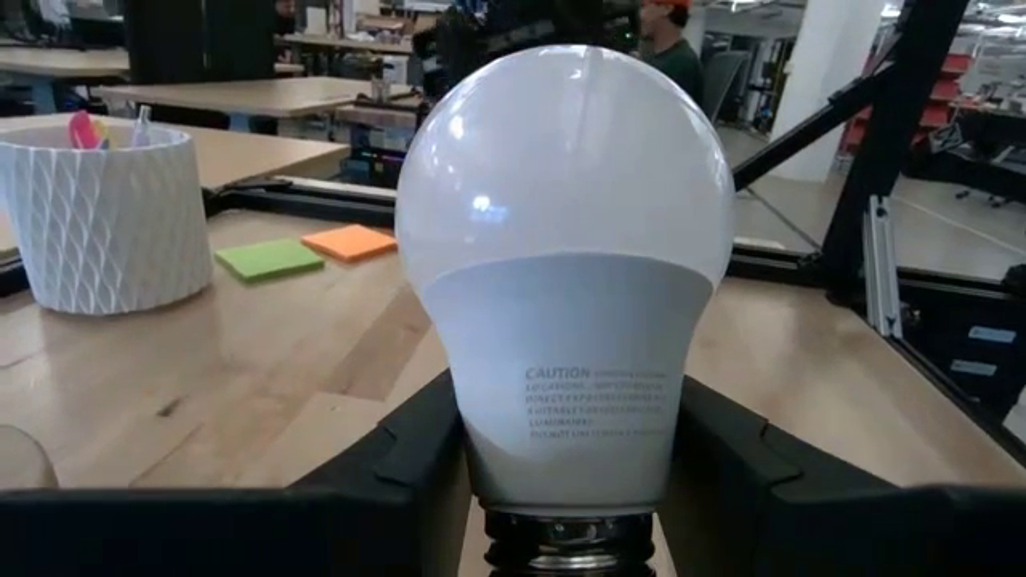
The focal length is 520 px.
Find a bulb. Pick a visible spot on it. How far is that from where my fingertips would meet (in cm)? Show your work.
Where the fingertips would meet: pixel (564, 383), depth ≈ 11.0 cm
Bulb: pixel (565, 274), depth ≈ 6.9 cm
Forward = object depth − fingertip depth = 6.9 − 11.0 = -4.1 cm
Right of the fingertips ≈ -0.4 cm
Down from the fingertips ≈ -2.1 cm
Distance = √(forward² + right² + down²) = √((-4.1)² + (-0.4)² + (-2.1)²) = 4.6 cm
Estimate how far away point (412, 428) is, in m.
0.072
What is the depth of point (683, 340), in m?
0.079
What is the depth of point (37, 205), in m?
0.336
